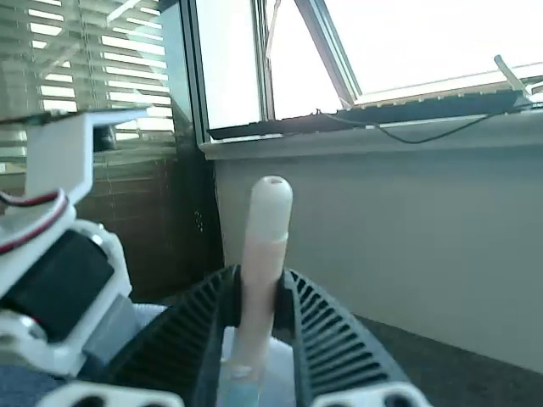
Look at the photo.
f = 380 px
Prompt: If I'm looking through this camera, how far away is the surface at [219, 233] in centimetres? Just the number.
Response: 77.5

Prompt: Let me know the depth of the surface at [404, 56]. I need it in centimetres. Just the number.
Response: 87.4

Prompt: For this image, determine the depth of the surface at [382, 55]. I need it in centimetres. Just the number.
Response: 90.9

Prompt: At what distance from the camera does the surface at [478, 160] appear in centimetres? Just the number.
Response: 39.4

Prompt: Looking at this photo, what's the depth of the surface at [313, 167] in centimetres? Just the number.
Response: 55.9

